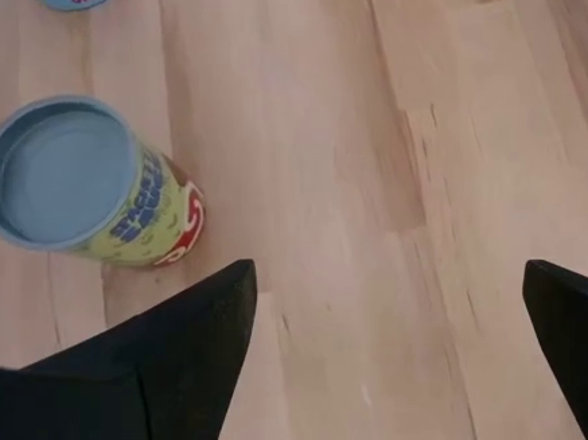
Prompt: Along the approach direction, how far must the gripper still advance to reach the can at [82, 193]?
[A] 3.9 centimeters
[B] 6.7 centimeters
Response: [B]

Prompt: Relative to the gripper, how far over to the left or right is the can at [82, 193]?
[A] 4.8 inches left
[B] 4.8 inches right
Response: [A]

